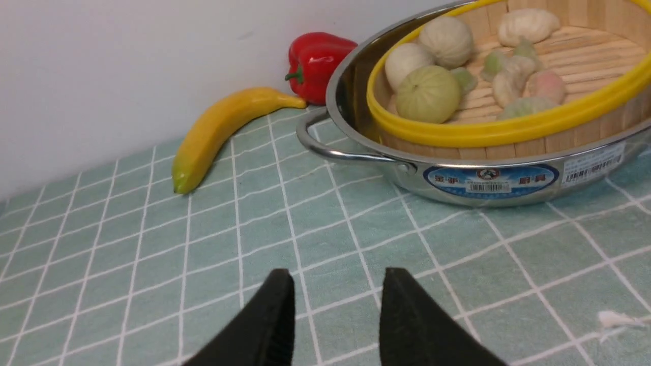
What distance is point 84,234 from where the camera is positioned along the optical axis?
44.8 cm

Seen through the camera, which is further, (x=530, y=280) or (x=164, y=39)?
(x=164, y=39)

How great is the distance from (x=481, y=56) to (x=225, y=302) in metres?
0.316

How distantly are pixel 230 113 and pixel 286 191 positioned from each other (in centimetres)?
14.0

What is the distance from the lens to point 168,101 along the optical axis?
0.529 meters

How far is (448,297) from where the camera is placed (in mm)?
293

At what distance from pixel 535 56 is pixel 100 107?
0.445 m

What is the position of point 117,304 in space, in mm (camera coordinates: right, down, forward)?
(-165, 91, 363)

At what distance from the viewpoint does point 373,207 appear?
373mm

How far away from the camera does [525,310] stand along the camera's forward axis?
0.274 metres

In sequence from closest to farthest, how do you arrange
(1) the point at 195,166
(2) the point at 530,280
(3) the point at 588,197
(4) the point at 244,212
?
(2) the point at 530,280
(3) the point at 588,197
(4) the point at 244,212
(1) the point at 195,166

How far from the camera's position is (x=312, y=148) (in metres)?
0.320

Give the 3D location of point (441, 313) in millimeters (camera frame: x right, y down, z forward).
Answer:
(23, 25, 92)

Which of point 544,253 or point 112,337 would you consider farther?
point 112,337

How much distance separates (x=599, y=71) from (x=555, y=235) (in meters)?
0.135

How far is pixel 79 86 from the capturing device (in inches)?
19.49

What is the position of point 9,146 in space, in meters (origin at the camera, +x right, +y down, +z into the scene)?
(-0.354, -0.048, 0.514)

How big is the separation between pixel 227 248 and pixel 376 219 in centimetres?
12.5

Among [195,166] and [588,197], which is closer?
[588,197]

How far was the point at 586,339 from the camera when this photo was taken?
252 mm

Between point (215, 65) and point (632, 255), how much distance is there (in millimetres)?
431

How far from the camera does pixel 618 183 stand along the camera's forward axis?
326 millimetres

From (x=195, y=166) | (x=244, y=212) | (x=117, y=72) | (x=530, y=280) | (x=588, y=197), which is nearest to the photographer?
(x=530, y=280)
